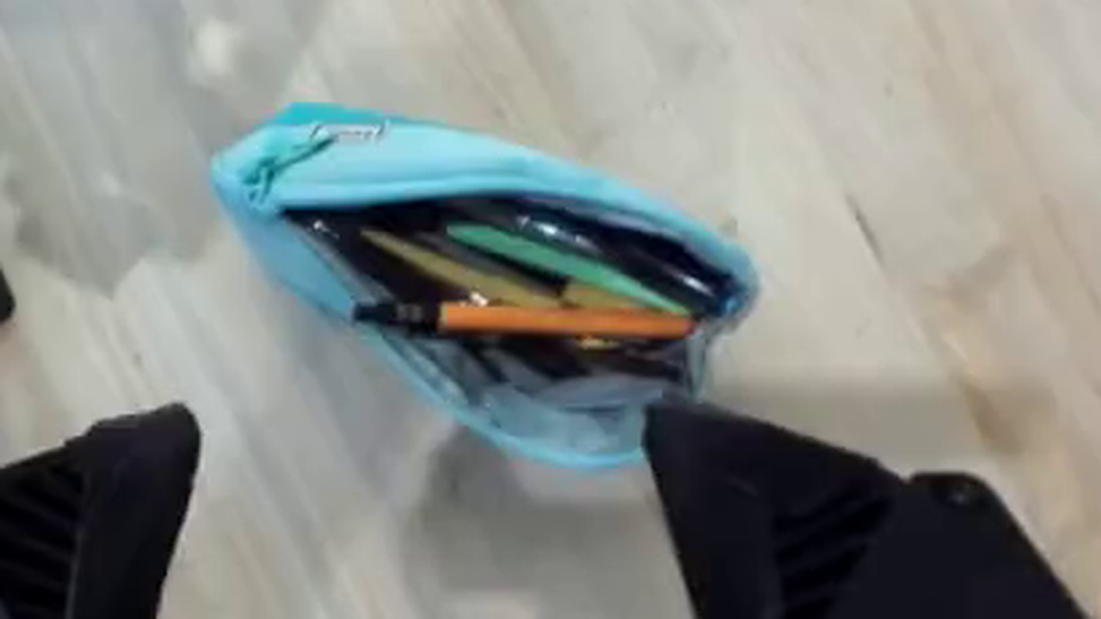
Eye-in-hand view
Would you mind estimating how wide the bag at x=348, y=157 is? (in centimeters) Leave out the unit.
9.8
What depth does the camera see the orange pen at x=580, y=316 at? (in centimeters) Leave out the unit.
39.1
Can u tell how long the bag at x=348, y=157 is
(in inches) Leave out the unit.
8.1
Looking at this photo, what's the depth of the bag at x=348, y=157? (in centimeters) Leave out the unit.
38.5
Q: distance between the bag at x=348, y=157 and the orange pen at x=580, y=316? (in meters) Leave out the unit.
0.110
